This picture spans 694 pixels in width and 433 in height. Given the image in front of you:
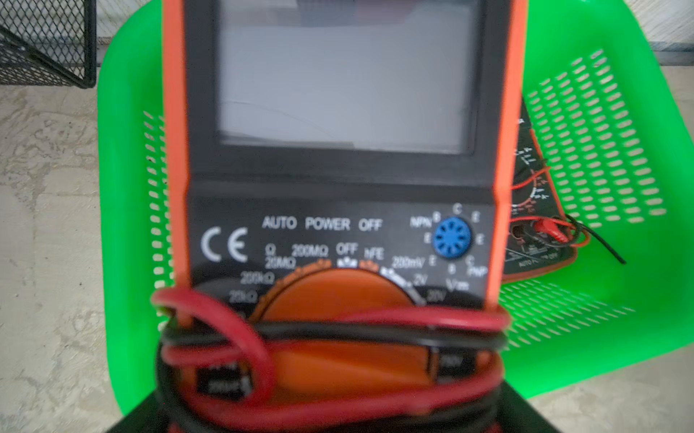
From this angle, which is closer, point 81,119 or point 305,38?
point 305,38

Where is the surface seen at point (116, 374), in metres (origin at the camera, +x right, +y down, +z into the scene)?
(-0.106, 0.073, 0.116)

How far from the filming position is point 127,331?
0.121 meters

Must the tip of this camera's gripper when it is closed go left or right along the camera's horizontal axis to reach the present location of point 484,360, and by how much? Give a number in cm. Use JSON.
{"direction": "right", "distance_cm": 3.5}

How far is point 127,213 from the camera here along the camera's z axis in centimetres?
13.4

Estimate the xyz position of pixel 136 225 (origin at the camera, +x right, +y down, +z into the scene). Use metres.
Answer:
(-0.113, 0.008, 0.136)

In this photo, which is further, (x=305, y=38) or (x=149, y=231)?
(x=149, y=231)

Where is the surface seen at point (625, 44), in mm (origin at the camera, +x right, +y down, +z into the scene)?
(212, -115, 178)

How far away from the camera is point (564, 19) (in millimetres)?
188

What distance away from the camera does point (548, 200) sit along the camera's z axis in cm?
21.1

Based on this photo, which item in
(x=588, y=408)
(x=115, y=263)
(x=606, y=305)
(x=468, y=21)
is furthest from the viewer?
(x=588, y=408)

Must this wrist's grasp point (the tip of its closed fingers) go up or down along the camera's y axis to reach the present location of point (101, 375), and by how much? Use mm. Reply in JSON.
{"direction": "down", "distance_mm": 75}

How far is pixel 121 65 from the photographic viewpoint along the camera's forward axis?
0.457ft

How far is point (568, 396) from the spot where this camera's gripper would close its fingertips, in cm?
27.4

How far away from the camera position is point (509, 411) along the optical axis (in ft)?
0.213

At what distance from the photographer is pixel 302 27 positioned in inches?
2.30

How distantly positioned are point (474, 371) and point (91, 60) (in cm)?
26.4

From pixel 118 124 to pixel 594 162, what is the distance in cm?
34.1

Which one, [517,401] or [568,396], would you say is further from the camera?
[568,396]

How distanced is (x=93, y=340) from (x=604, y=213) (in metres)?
0.427

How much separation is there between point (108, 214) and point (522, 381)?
0.784ft

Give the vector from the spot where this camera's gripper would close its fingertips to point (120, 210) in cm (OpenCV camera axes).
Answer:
(-11.9, -5.1, 3.7)

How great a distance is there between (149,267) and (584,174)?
326 millimetres

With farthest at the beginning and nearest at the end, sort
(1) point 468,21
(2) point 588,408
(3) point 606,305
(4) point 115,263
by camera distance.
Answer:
(2) point 588,408 → (3) point 606,305 → (4) point 115,263 → (1) point 468,21

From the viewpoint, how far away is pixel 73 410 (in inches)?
7.49

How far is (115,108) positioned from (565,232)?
1.089ft

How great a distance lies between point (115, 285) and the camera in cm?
12.3
